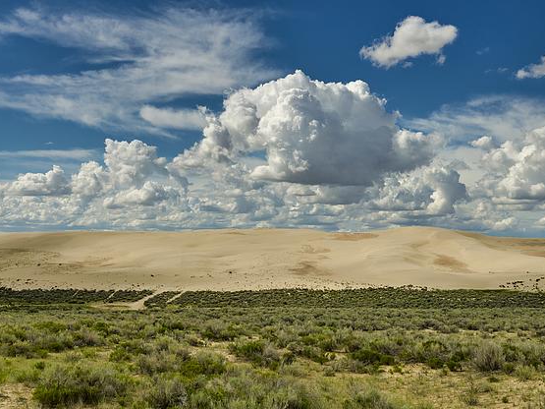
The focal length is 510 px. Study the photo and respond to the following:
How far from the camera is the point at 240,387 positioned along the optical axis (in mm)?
11263

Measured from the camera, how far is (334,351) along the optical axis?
1808cm

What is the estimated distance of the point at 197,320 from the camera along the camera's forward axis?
28.0m

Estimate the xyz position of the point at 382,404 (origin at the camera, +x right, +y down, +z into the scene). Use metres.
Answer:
(2.24, 4.06, 10.17)

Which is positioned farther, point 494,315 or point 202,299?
point 202,299

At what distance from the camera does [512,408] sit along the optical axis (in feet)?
35.4

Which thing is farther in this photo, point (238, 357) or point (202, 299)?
point (202, 299)

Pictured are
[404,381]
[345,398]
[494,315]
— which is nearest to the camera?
[345,398]

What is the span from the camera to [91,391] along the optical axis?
11236 millimetres

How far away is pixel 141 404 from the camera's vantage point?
10524mm

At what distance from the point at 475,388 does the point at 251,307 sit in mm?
37447

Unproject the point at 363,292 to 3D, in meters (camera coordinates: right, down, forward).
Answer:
(12.41, 11.91, 67.94)

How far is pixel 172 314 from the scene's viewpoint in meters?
35.3

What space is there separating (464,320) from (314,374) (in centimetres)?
1619

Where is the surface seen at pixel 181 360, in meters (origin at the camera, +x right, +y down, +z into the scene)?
(-2.65, 4.57, 15.14)

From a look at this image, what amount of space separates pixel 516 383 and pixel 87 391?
34.0ft

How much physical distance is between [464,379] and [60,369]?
34.0ft

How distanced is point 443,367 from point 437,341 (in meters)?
3.09

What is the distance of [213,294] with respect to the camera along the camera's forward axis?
233 feet

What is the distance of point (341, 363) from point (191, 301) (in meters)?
49.0

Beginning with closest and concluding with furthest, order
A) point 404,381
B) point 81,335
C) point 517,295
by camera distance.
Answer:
point 404,381 < point 81,335 < point 517,295

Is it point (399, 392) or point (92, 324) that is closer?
point (399, 392)

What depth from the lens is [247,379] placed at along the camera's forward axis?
1192 centimetres
